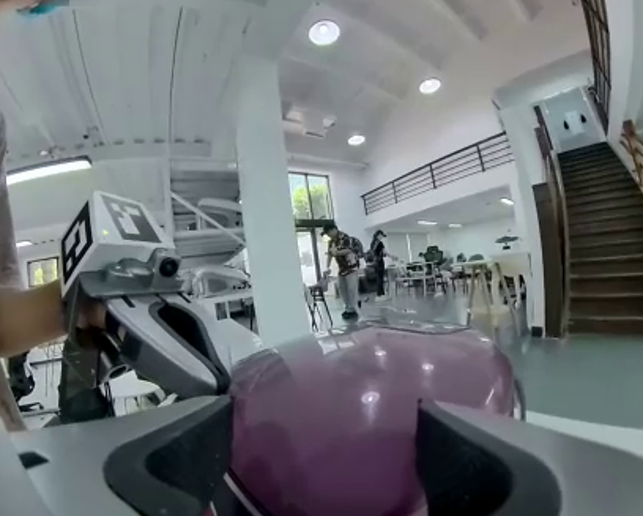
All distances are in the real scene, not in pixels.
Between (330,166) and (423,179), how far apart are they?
3.14m

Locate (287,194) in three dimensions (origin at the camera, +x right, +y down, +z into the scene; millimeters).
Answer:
(-203, -381, 1420)

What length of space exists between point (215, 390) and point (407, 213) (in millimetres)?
7626

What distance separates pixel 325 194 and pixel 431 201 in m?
3.51

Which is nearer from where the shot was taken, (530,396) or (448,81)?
(530,396)

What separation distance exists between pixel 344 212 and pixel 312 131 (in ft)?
9.06

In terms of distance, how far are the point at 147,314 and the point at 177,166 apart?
1542 millimetres

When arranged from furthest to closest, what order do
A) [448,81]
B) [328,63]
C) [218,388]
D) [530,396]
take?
[448,81]
[328,63]
[530,396]
[218,388]

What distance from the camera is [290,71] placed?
5.06m

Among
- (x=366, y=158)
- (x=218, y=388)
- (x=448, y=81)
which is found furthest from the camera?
(x=366, y=158)

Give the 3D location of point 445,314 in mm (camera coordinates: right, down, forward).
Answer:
(1779, 786, 3121)

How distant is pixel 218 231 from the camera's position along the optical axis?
1.45 metres

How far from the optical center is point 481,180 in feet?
17.48

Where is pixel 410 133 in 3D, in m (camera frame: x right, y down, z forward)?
(2.731, -3.920, 6.861)

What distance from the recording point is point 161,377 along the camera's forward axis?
0.13m

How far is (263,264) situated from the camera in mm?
1321

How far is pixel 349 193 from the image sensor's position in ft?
26.89

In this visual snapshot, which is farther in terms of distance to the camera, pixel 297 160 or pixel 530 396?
pixel 297 160

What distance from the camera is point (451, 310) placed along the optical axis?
3.27 meters

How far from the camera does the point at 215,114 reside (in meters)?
2.29

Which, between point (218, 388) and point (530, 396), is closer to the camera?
point (218, 388)

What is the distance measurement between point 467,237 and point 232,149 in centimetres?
701.0

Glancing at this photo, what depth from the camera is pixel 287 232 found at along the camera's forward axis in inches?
54.80
